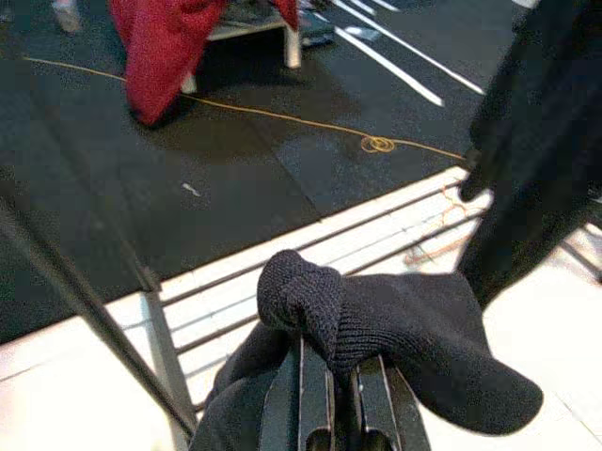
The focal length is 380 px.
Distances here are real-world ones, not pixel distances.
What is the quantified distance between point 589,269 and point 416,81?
93.7cm

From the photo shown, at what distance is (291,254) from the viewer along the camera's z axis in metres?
0.10

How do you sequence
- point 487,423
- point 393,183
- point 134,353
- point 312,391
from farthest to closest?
1. point 393,183
2. point 134,353
3. point 487,423
4. point 312,391

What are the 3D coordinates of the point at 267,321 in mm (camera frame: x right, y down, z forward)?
(-9, 24, 99)

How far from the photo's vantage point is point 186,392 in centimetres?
65.0

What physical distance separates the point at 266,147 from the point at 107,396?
0.82 metres

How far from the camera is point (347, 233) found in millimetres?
1046

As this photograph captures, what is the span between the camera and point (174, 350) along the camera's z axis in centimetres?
69.9

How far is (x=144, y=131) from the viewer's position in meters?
1.27

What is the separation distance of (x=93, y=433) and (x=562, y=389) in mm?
969

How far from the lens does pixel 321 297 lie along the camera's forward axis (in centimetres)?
8.6

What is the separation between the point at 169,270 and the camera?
3.069 ft

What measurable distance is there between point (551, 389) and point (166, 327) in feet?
2.66

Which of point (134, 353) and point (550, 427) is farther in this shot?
point (550, 427)

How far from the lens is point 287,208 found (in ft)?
3.53

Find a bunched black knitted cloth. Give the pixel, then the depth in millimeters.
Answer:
(395, 330), 85 millimeters

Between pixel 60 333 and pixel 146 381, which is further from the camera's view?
pixel 60 333

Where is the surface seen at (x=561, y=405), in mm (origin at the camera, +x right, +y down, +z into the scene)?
(541, 369, 788)
